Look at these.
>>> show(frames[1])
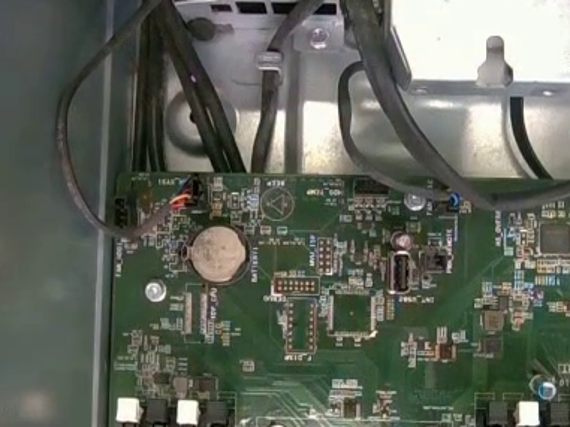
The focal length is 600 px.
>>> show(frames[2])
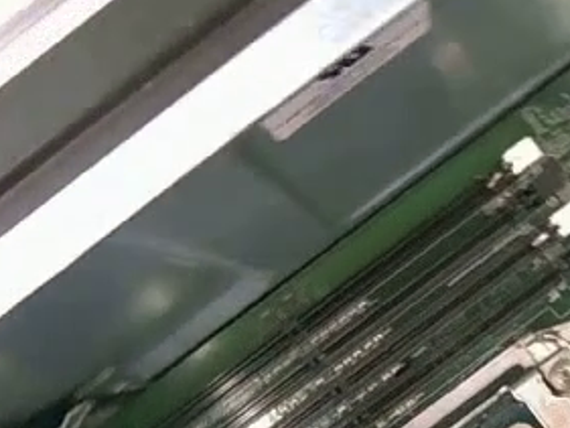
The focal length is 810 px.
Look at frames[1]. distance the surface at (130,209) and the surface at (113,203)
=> 0.7 centimeters.
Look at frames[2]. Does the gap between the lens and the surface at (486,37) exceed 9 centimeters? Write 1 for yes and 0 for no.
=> 1
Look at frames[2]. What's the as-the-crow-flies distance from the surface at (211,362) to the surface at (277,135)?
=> 11.8 centimeters.
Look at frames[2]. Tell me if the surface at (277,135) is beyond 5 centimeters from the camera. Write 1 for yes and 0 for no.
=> 1
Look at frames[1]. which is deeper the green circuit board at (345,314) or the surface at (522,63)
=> The green circuit board at (345,314).
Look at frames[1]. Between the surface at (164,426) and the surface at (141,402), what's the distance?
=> 1.8 centimeters.
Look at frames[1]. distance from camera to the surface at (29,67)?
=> 17.1 centimeters.
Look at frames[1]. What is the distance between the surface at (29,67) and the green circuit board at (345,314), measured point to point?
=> 12.8 centimeters.
